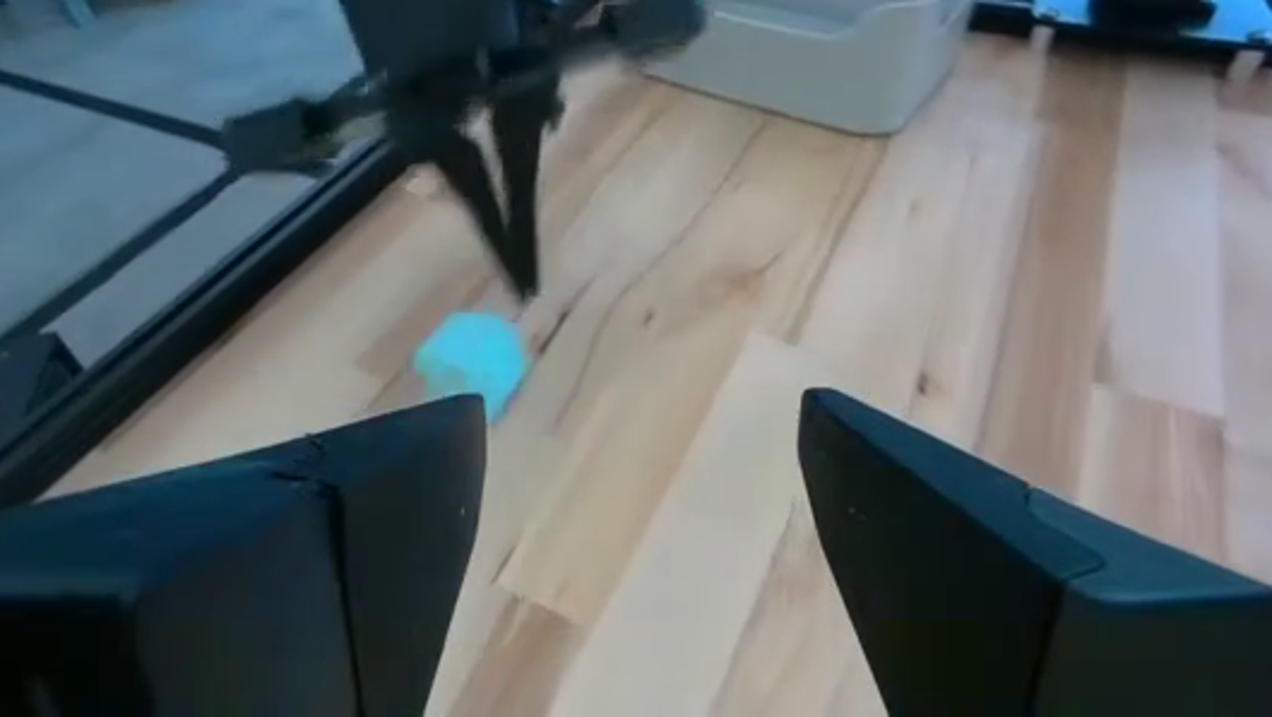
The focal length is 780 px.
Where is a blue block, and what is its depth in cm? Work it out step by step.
Location: (472, 357)
Opposite edges: (429, 337), (518, 381)
Size in pixels = sqrt((518 - 429)**2 + (381 - 337)**2) = 99 px
True size ~ 4.5 cm
Depth = focal length * true size / size in pixels = 780 * 4.5 / 99 = 35.5 cm
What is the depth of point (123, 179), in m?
1.983
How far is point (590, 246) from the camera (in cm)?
39.7
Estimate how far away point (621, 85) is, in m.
0.508
